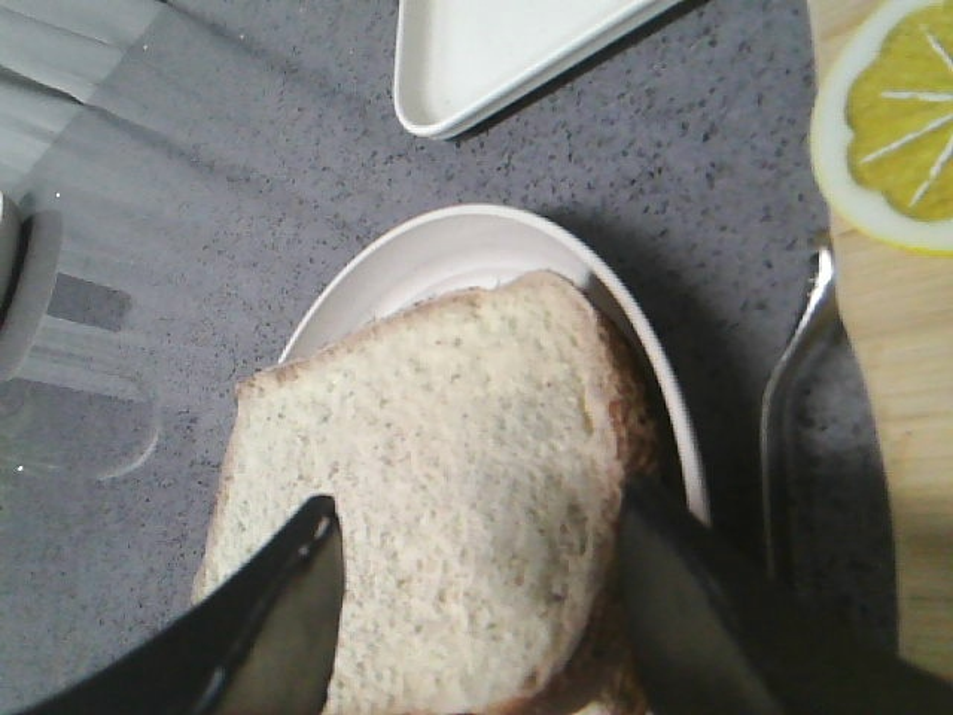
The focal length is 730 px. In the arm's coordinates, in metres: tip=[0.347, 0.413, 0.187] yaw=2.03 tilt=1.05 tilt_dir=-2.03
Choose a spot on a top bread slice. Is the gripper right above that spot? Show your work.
Top bread slice: at (474, 428)
Spot straight below the gripper: (595, 553)
Gap right in the picture ≈ -0.031 m
Gap up in the picture ≈ 0.031 m
Picture right, in the arm's axes = (cos(yaw), sin(yaw)) = (cos(2.03), sin(2.03)) = (-0.443, 0.896)
Picture up, in the arm's axes = (-sin(yaw), cos(yaw)) = (-0.896, -0.443)
Move = gap right × picture right + gap up × picture up = -0.031 × (-0.443, 0.896) + 0.031 × (-0.896, -0.443) = (-0.014, -0.042) m
Target = tip + move = (0.347, 0.413) + (-0.014, -0.042) = (0.333, 0.371) m
Distance to move = √((-0.014)² + (-0.042)²) = 0.044 m
Lined up (within 0.02 m)? 0.044 ≥ 0.02, so no
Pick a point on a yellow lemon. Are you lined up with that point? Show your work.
Yellow lemon: at (882, 122)
Spot straight below the gripper: (595, 553)
Gap right in the picture ≈ 0.056 m
Gap up in the picture ≈ 0.076 m
Picture right, in the arm's axes = (cos(yaw), sin(yaw)) = (cos(2.03), sin(2.03)) = (-0.443, 0.896)
Picture up, in the arm's axes = (-sin(yaw), cos(yaw)) = (-0.896, -0.443)
Move = gap right × picture right + gap up × picture up = 0.056 × (-0.443, 0.896) + 0.076 × (-0.896, -0.443) = (-0.093, 0.017) m
Target = tip + move = (0.347, 0.413) + (-0.093, 0.017) = (0.254, 0.430) m
Distance to move = √((-0.093)² + 0.017²) = 0.095 m
Lined up (within 0.02 m)? 0.095 ≥ 0.02, so no
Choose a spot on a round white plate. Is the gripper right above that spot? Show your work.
Round white plate: at (478, 245)
Spot straight below the gripper: (595, 553)
Gap right in the picture ≈ -0.051 m
Gap up in the picture ≈ 0.095 m
Picture right, in the arm's axes = (cos(yaw), sin(yaw)) = (cos(2.03), sin(2.03)) = (-0.443, 0.896)
Picture up, in the arm's axes = (-sin(yaw), cos(yaw)) = (-0.896, -0.443)
Move = gap right × picture right + gap up × picture up = -0.051 × (-0.443, 0.896) + 0.095 × (-0.896, -0.443) = (-0.063, -0.088) m
Target = tip + move = (0.347, 0.413) + (-0.063, -0.088) = (0.284, 0.325) m
Distance to move = √((-0.063)² + (-0.088)²) = 0.108 m
Lined up (within 0.02 m)? 0.108 ≥ 0.02, so no
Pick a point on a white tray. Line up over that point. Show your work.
White tray: at (471, 55)
Spot straight below the gripper: (595, 553)
Gap right in the picture ≈ -0.071 m
Gap up in the picture ≈ 0.195 m
Picture right, in the arm's axes = (cos(yaw), sin(yaw)) = (cos(2.03), sin(2.03)) = (-0.443, 0.896)
Picture up, in the arm's axes = (-sin(yaw), cos(yaw)) = (-0.896, -0.443)
Move = gap right × picture right + gap up × picture up = -0.071 × (-0.443, 0.896) + 0.195 × (-0.896, -0.443) = (-0.143, -0.150) m
Target = tip + move = (0.347, 0.413) + (-0.143, -0.150) = (0.204, 0.263) m
Distance to move = √((-0.143)² + (-0.150)²) = 0.207 m
Lined up before the move (within 0.02 m)? 0.207 ≥ 0.02, so no
